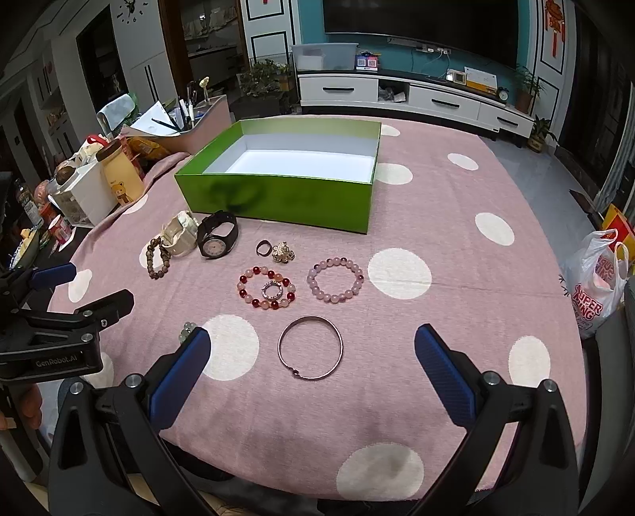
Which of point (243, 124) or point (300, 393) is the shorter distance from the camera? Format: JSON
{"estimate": "point (300, 393)"}
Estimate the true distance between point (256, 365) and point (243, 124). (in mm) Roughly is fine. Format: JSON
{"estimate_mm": 433}
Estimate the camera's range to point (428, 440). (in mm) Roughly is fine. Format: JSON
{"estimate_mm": 146}
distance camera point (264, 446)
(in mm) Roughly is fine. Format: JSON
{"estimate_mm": 156}
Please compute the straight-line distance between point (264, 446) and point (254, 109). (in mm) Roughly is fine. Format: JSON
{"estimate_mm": 1983}
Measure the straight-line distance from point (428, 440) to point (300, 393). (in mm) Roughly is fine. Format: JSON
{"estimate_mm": 121}
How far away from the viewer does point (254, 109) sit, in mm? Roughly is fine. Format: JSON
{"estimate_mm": 1596}
